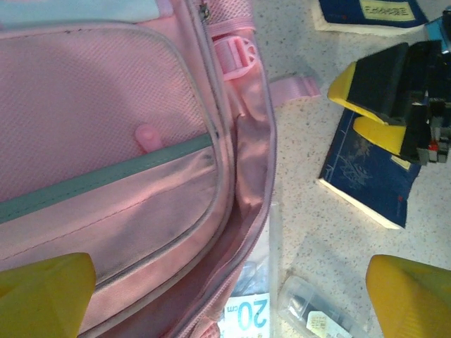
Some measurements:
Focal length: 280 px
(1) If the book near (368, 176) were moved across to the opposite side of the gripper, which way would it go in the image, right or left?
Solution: Left.
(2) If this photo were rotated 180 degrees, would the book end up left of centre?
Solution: Yes.
